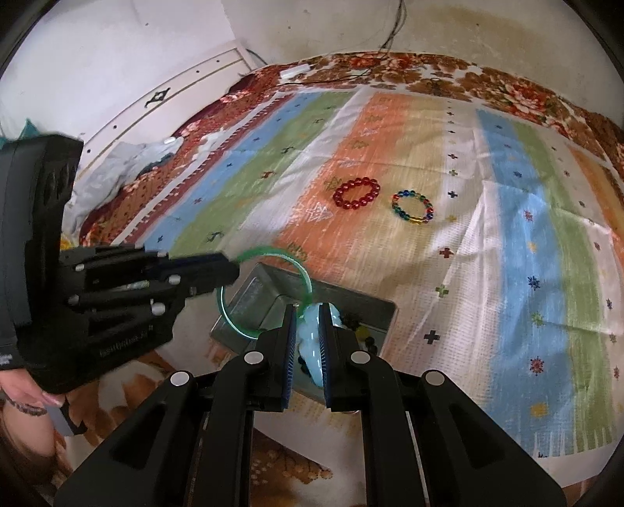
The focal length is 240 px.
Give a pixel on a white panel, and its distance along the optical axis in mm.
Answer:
[187,90], 812 mm

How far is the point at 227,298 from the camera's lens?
0.293 metres

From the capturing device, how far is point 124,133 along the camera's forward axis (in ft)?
2.165

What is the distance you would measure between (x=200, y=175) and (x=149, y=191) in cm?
18.0

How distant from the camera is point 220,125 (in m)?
0.704

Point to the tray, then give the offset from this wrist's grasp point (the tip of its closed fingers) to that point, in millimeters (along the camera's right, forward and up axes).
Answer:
(363,302), offset (43, 68, -4)

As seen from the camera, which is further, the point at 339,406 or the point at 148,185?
the point at 148,185

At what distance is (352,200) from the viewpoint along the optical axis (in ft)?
1.177

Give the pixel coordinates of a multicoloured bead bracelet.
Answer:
[413, 207]

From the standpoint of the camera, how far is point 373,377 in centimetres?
6.5

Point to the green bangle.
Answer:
(265,289)

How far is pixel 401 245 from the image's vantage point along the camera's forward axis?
291 mm

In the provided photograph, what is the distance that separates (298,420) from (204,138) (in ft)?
2.660

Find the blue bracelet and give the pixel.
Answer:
(310, 343)

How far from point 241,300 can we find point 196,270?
0.316ft

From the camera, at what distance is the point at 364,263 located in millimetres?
288

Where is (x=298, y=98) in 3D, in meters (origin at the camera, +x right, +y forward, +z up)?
(-0.044, 0.698, 0.540)

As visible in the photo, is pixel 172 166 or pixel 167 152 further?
pixel 167 152

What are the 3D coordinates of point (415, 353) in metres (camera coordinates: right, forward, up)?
(0.103, 0.206, -0.097)

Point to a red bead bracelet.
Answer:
(357, 193)

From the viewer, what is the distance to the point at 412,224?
1.006 feet

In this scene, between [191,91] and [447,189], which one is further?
[191,91]

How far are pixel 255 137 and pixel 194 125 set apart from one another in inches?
16.23
